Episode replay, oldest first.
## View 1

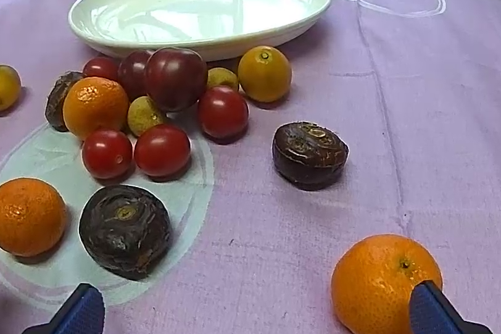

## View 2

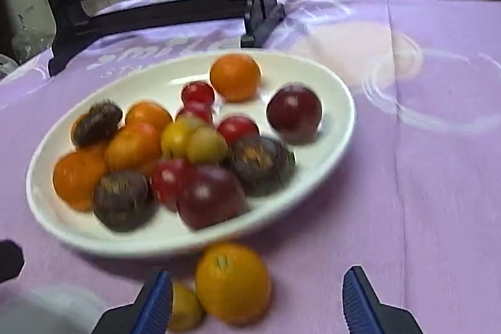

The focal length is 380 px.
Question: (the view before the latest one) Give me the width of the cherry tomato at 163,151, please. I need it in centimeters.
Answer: It's about 3.2 centimetres across.

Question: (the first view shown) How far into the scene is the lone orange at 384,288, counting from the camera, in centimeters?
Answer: I'd say 13.0 centimetres.

